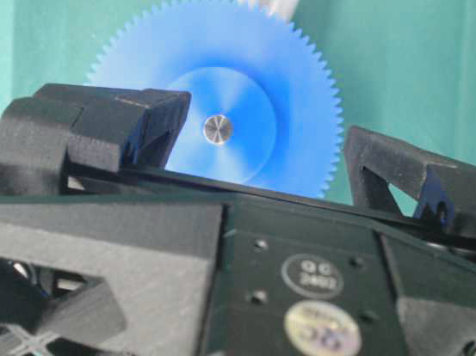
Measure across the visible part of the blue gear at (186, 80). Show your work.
True size ≈ 11.7 cm
Opposite edges: (98, 64), (340, 110)
Size in pixels = sqrt((340 - 98)^2 + (110 - 64)^2) = 246 px
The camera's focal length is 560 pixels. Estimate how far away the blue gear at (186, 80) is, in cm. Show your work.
Distance = focal length * true size / size in pixels = 560 * 11.7 / 246 = 26.6 cm
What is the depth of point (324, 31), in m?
0.306
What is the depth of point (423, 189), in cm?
14.1
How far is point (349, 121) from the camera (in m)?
0.311
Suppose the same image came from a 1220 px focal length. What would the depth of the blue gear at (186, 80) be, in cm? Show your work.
Distance = focal length * true size / size in pixels = 1220 * 11.7 / 246 = 58.0 cm
